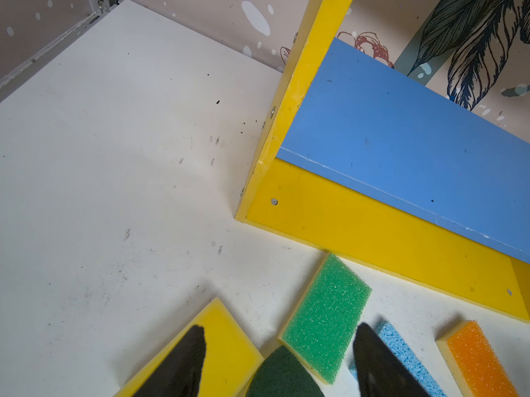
Question: If the robot picked up the scourer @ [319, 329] and carried it over to the green sponge @ [283, 389], would it move up or down in the image?
A: down
B: up
Answer: A

Question: As the camera sees it, how much left or right, up or down, and forward or back does the yellow sponge @ [232, 362] need to travel to get to the green sponge @ [283, 389]?
A: 2 inches left; 1 inch down; 0 inches forward
B: 2 inches left; 1 inch up; 0 inches forward
C: 2 inches right; 1 inch up; 0 inches forward
D: 2 inches right; 1 inch down; 0 inches forward
Answer: D

Question: If the robot picked up the yellow sponge @ [232, 362], which horizontal direction would it need to carry it to reach the scourer?
A: right
B: left
Answer: A

